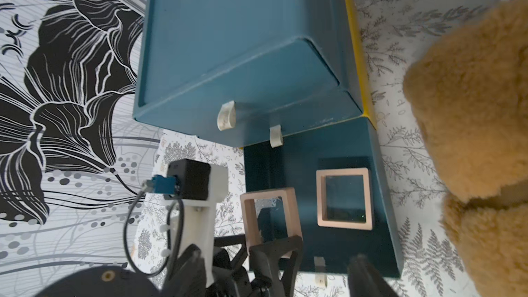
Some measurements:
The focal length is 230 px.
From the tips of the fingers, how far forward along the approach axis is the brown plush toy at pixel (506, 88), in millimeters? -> 87 millimeters
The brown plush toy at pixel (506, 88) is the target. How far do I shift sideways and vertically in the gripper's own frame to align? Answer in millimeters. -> Right by 149 millimeters and up by 48 millimeters
